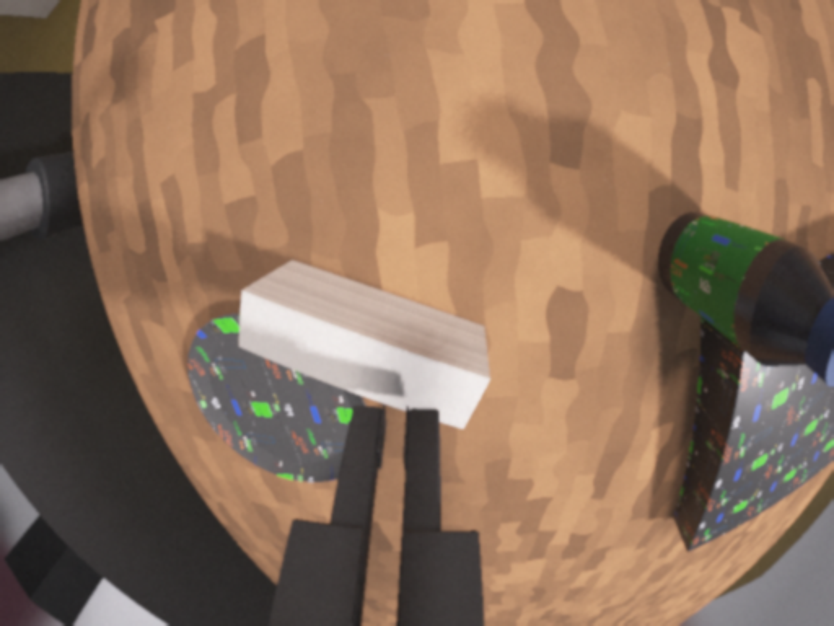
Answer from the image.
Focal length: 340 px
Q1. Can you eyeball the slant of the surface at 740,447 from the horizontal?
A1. 0°

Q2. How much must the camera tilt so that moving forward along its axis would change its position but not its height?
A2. 66°

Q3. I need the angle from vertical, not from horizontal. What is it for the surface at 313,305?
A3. 0°

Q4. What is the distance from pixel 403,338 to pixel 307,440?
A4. 15 cm

